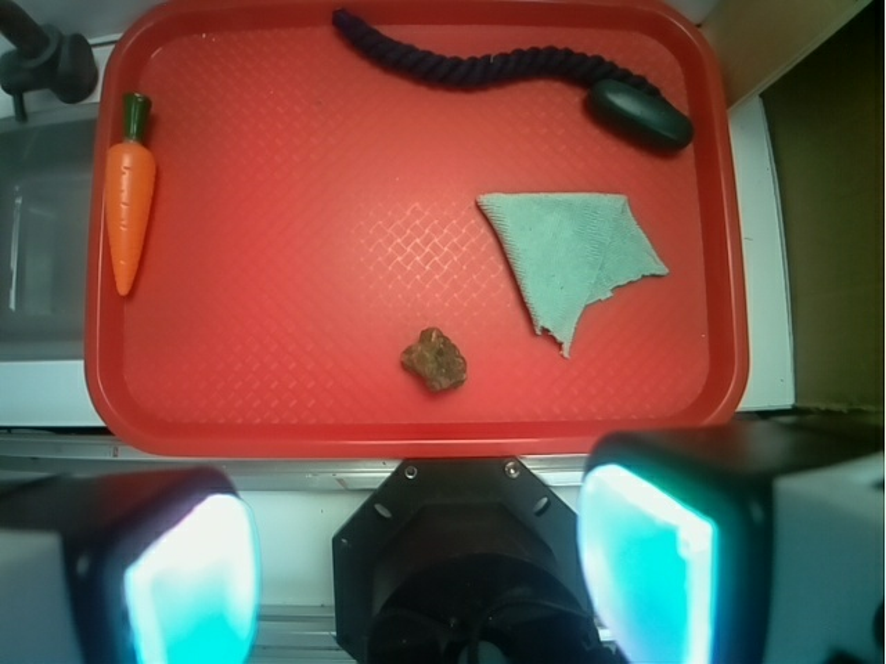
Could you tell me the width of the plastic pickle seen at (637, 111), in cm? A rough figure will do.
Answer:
3
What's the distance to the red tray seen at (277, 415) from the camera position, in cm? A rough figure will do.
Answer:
28
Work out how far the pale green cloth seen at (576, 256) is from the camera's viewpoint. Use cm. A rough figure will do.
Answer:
28
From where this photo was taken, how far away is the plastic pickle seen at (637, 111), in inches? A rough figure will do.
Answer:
11
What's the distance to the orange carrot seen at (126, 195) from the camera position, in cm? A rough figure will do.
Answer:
27
